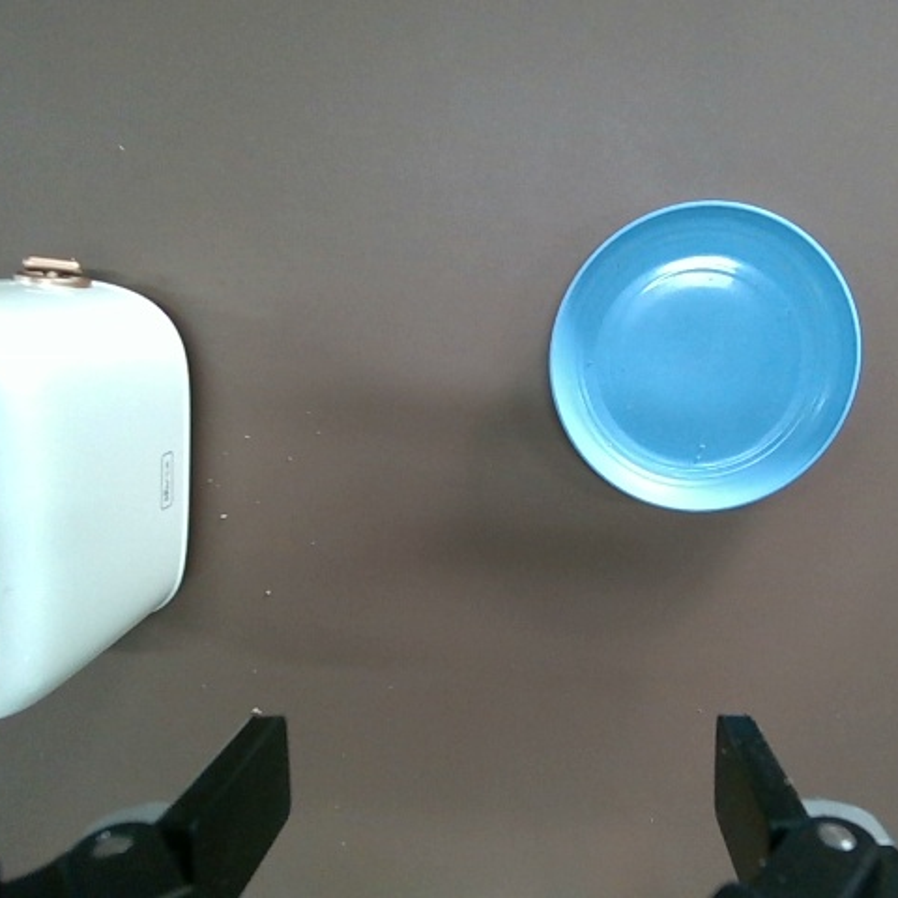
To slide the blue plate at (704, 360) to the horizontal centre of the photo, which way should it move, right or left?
left
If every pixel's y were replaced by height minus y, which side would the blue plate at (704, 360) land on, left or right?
right
